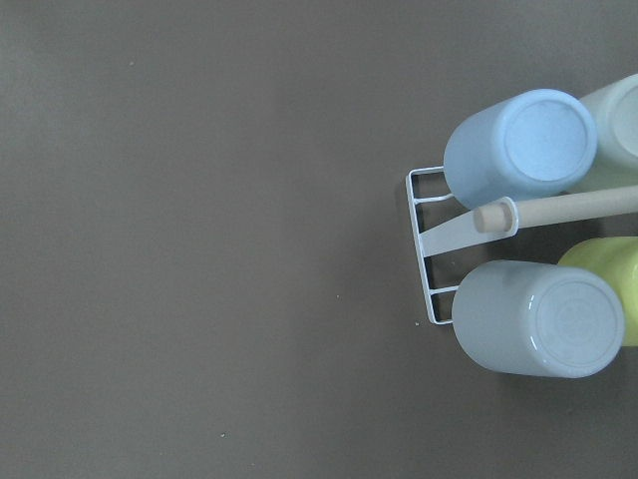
### what's the real distance the spot at pixel (142, 406) to the spot at pixel (74, 200)
Use a full sentence.
The spot at pixel (142, 406) and the spot at pixel (74, 200) sit about 18.2 centimetres from each other.

### Estimate how far from the lens the spot at pixel (294, 176) is. Use a full sentence.
Looking through the camera, the spot at pixel (294, 176) is about 40.4 centimetres away.

### Check whether the distance from the camera to the spot at pixel (142, 406) exceeds 60 centimetres. Yes or no?
no

### From this vantage point, how far off is the spot at pixel (74, 200)? Use a full sentence.
The distance from the camera to the spot at pixel (74, 200) is 39.5 centimetres.

### Depth reading at the spot at pixel (564, 238)? Use a full sentence.
The spot at pixel (564, 238) lies at roughly 40.8 centimetres from the camera.

